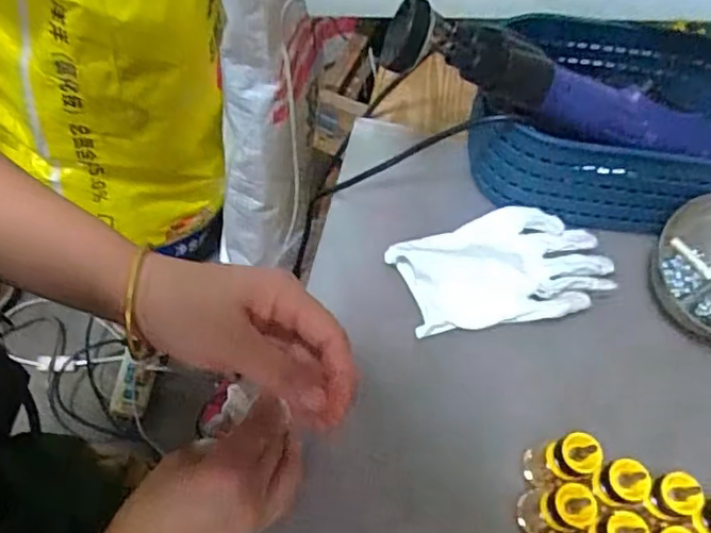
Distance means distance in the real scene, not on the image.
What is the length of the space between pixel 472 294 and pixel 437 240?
0.178ft

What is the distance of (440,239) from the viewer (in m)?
0.522

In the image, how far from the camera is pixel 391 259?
1.626 ft

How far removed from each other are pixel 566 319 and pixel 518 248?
0.080 metres

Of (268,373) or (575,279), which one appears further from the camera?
(575,279)

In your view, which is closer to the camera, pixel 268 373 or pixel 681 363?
pixel 268 373

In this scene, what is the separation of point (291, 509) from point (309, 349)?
135 millimetres

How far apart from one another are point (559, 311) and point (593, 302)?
0.082 feet

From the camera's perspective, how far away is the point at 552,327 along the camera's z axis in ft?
1.591

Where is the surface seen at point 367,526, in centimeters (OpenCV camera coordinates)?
(0.8, 16.9, 40.5)

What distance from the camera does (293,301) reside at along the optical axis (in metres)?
0.319

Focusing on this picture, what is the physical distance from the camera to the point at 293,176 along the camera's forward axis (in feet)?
2.700

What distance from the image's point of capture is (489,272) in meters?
0.508

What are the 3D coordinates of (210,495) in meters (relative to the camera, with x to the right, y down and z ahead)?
(-0.077, 0.122, 0.325)

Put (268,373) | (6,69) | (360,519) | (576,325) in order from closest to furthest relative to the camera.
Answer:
(268,373)
(360,519)
(576,325)
(6,69)

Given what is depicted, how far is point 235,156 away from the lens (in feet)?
2.723

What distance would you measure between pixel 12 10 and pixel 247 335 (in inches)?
23.07

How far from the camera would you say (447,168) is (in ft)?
1.732

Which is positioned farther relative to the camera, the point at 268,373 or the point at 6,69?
the point at 6,69

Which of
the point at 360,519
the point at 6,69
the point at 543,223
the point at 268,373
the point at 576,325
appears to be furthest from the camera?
the point at 6,69

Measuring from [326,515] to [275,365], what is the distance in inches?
5.65

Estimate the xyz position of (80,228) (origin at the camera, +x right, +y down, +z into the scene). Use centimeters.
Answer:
(-13.8, -1.9, 31.1)

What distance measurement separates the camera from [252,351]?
31.1 cm
